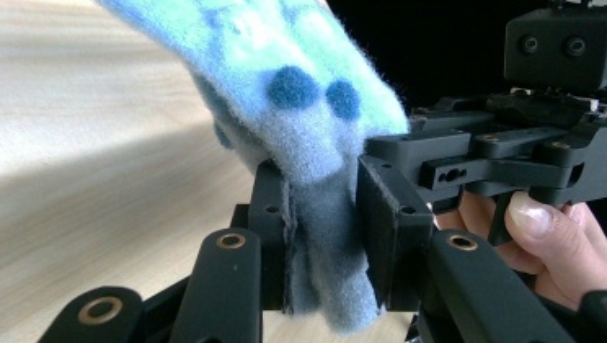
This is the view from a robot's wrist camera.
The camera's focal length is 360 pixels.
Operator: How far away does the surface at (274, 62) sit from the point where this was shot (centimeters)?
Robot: 8.6
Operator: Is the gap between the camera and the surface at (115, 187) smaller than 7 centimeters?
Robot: No.
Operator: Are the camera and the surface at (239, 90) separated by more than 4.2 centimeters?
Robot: Yes.
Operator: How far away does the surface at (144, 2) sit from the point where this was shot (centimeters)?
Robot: 7.4
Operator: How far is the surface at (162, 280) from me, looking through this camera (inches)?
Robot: 6.7
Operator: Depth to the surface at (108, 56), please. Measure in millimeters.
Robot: 189
